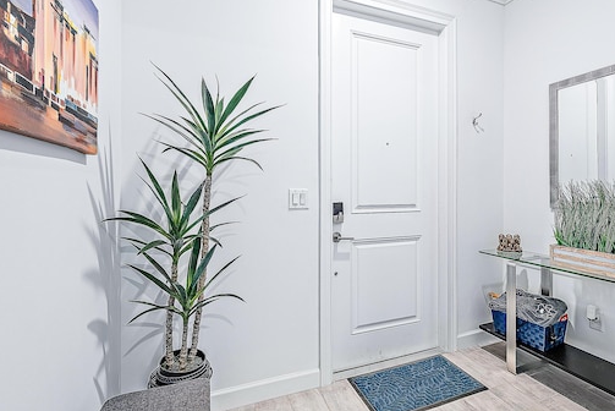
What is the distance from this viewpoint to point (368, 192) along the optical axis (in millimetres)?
2219

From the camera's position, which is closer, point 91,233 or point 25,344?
point 25,344

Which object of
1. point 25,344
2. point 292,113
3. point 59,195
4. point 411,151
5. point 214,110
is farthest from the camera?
point 411,151

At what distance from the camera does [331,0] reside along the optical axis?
78.6 inches

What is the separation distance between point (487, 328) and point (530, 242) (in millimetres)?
691

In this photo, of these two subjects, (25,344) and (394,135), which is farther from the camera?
(394,135)

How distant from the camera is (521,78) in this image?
7.68ft

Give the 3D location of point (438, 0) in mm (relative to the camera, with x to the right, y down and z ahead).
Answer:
(925, -1438, 2248)

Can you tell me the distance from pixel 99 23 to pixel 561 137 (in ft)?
8.51

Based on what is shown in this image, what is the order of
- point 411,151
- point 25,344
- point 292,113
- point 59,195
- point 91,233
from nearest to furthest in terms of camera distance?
point 25,344
point 59,195
point 91,233
point 292,113
point 411,151

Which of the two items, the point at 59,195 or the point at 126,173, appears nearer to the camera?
the point at 59,195

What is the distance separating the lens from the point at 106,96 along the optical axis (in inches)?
58.2

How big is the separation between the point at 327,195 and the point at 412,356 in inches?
51.4

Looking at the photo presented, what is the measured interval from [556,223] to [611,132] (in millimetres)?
612

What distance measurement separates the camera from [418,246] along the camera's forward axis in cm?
236

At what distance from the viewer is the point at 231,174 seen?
1.84 meters

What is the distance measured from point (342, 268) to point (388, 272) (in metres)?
0.35

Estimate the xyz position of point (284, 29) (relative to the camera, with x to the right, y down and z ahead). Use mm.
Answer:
(-123, -999, 1906)

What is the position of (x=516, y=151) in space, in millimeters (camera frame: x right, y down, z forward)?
(1584, -411, 2397)

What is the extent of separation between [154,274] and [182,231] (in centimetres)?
44

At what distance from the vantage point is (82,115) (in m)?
1.14

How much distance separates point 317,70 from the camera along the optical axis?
1977 mm

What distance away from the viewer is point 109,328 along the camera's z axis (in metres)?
1.51
